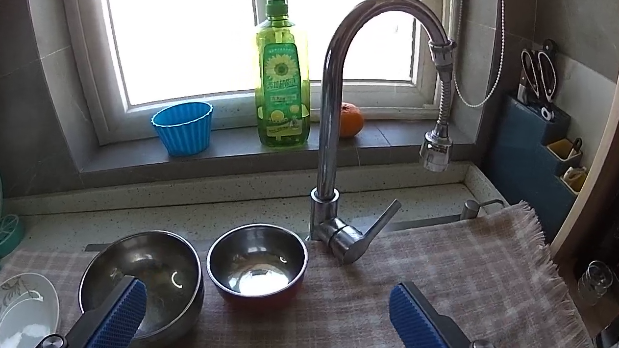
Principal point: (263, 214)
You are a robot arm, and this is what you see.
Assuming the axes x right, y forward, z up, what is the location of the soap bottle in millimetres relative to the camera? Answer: (25, 441, 181)
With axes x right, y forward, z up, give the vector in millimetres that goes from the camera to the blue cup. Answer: (-134, 478, 109)
